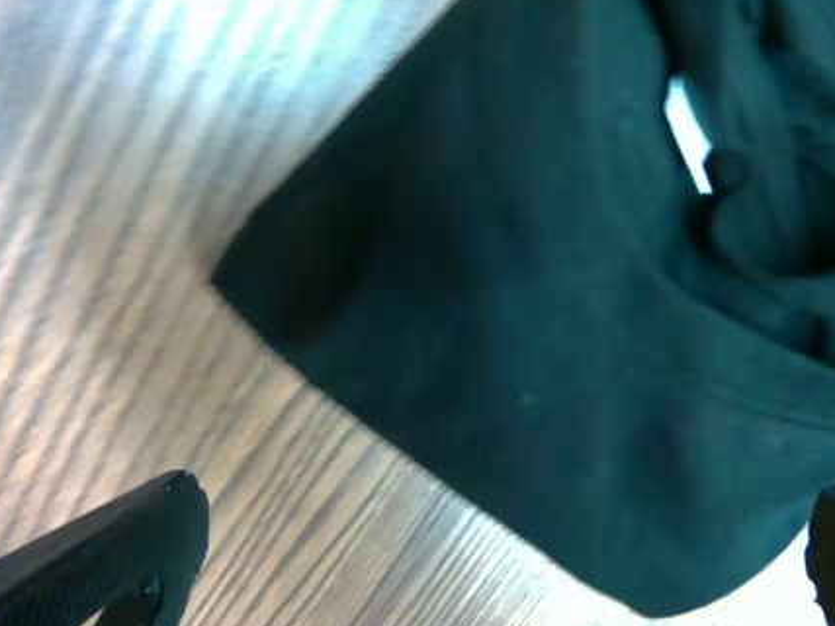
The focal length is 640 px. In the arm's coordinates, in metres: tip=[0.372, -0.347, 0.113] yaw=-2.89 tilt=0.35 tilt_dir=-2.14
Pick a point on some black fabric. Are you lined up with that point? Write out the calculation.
Black fabric: at (640, 351)
Where the gripper would land: (440, 369)
Gap right in the picture ≈ 0.044 m
Gap up in the picture ≈ 0.007 m
Picture right, in the arm's axes = (cos(yaw), sin(yaw)) = (cos(-2.89), sin(-2.89)) = (-0.969, -0.249)
Picture up, in the arm's axes = (-sin(yaw), cos(yaw)) = (0.249, -0.969)
Move = gap right * picture right + gap up * picture up = 0.044 * (-0.969, -0.249) + 0.007 * (0.249, -0.969) = (-0.041, -0.018) m
Goal = tip + move = (0.372, -0.347) + (-0.041, -0.018) = (0.331, -0.365) m
Distance to move = sqrt((-0.041)^2 + (-0.018)^2) = 0.045 m
Lined up (within 0.02 m)? 0.045 >= 0.02, so no
